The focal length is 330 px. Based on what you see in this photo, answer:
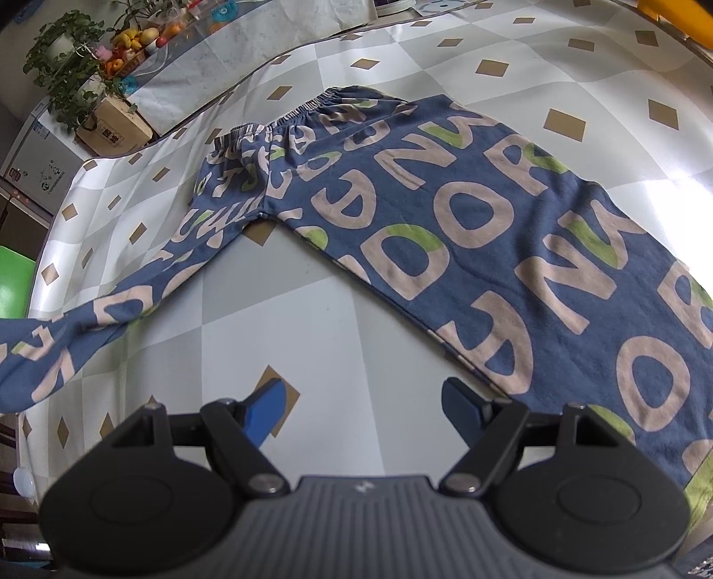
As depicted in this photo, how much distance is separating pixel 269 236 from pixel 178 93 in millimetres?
1493

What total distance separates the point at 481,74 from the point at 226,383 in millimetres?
504

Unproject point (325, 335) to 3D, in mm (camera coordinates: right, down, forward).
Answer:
(-31, 22, 266)

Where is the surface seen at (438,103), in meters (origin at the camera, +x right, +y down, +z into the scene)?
(0.086, -0.238, 0.329)

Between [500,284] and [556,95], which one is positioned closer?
[500,284]

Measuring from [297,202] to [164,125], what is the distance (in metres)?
1.54

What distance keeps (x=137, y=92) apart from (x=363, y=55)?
1.32 meters

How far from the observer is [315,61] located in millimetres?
543

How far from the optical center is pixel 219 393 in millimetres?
281

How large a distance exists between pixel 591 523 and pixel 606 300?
211mm

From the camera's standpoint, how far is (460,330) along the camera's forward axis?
0.23m

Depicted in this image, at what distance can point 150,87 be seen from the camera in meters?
1.07

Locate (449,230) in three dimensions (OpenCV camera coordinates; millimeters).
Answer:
(69, -63, 259)

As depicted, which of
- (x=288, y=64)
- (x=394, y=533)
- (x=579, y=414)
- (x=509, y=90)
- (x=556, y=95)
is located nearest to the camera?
(x=394, y=533)

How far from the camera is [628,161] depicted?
8.96 inches

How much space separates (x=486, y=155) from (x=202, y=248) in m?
0.33

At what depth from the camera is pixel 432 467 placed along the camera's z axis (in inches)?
7.88

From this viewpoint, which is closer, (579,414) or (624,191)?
(579,414)

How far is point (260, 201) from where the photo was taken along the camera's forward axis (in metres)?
0.34

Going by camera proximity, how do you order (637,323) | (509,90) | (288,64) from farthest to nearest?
(288,64)
(509,90)
(637,323)

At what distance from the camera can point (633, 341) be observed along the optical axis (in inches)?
6.89

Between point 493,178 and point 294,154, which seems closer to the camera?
point 493,178

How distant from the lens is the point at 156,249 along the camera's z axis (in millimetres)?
444
